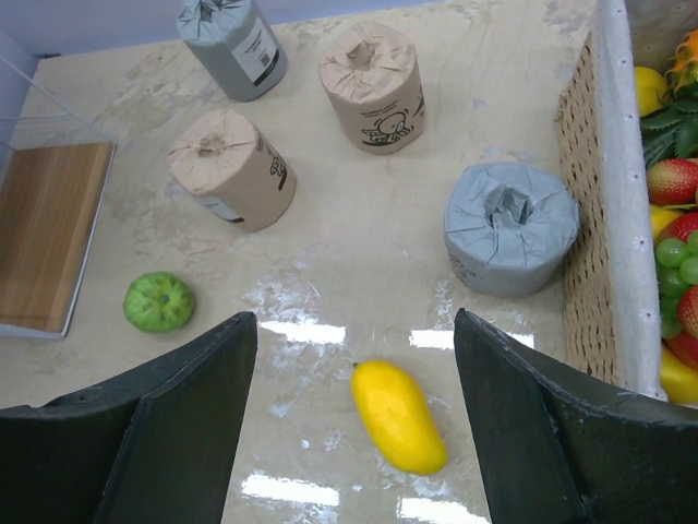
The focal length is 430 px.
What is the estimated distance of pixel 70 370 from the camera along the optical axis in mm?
555

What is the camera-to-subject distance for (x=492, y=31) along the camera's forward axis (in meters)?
0.561

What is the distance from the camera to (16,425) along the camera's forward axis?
4.6 cm

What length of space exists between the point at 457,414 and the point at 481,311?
109 mm

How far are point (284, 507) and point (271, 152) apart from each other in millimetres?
385

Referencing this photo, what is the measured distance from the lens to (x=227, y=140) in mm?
464

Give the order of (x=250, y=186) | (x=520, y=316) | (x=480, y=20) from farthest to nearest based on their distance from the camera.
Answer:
1. (x=480, y=20)
2. (x=250, y=186)
3. (x=520, y=316)

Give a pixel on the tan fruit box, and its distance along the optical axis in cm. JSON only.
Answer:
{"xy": [594, 240], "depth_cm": 36.0}

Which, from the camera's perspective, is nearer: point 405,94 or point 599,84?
point 599,84

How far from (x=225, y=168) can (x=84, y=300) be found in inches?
12.07

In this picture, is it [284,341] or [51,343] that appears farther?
[51,343]

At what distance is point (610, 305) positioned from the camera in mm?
317

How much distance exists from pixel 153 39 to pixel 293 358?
0.602 m

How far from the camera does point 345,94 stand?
446mm

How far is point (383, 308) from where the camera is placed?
1.586 feet

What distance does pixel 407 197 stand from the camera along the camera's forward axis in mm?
517

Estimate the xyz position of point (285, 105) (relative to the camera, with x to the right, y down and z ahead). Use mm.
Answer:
(-102, -230, 604)

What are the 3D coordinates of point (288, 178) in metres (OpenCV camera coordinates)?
(-0.086, -0.112, 0.533)
